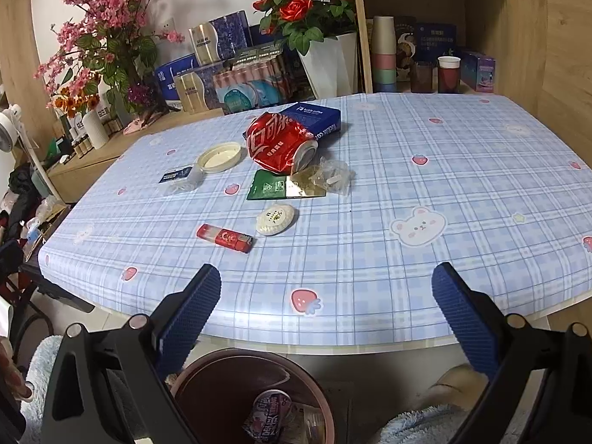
Question: Could you work out the distance between the crushed red can @ [280, 144] and the bin @ [198, 373]?
1. 41.8 inches
2. 15.7 inches
3. 25.6 inches
Answer: 2

Question: Which one is closer up, the red lighter @ [225, 238] or the blue box @ [316, 118]?
1. the blue box
2. the red lighter
Answer: 2

Question: Before I go further, how long is the little round soap @ [276, 214]?
1. 2.2 inches
2. 1.2 inches
3. 3.9 inches
4. 0.7 inches
Answer: 1

Question: How far away does the tabletop @ [455, 184] sit from the point where this was shot?
1. 22.1 inches
2. 13.3 inches
Answer: 2

Question: How far do you reckon the green packet @ [269, 187] is from the tabletop @ [455, 184]?
1. 19.8 inches
2. 10.3 inches
3. 38.1 inches
4. 73.4 inches
Answer: 2

Question: the depth at the little round soap @ [276, 214]?
1. 12.5 inches
2. 27.2 inches
3. 59.1 inches
Answer: 1

